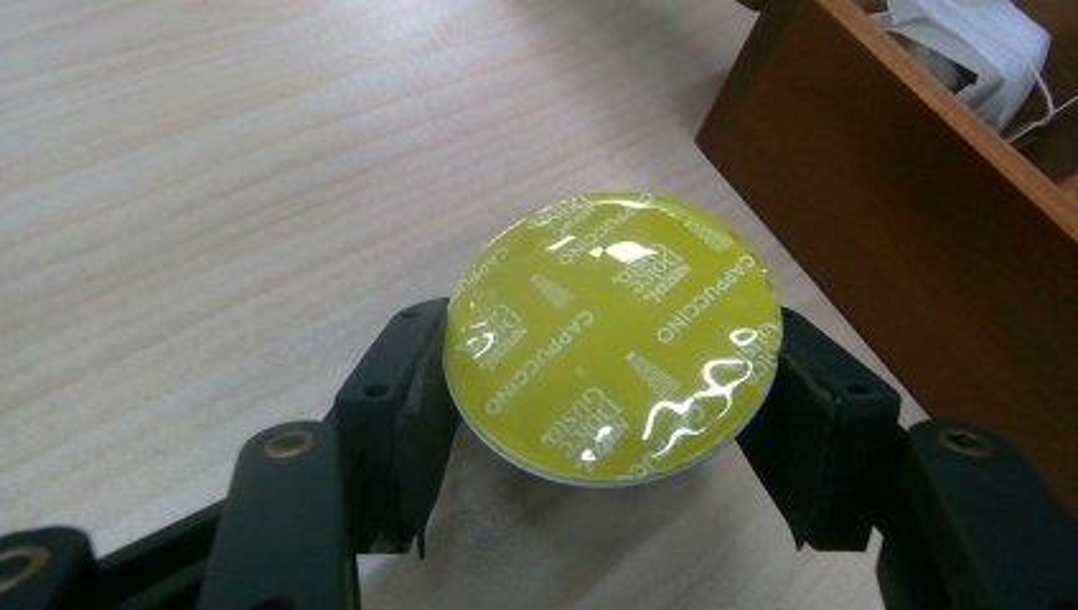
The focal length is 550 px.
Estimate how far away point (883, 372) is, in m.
0.132
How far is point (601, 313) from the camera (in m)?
0.081
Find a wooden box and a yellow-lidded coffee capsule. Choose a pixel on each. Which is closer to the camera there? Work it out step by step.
Wooden box: at (921, 217), depth: about 10.8 cm
Yellow-lidded coffee capsule: at (616, 329), depth: about 7.9 cm
Compare the depths: 7.9 < 10.8
Closer to the camera: yellow-lidded coffee capsule
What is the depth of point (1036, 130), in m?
0.120
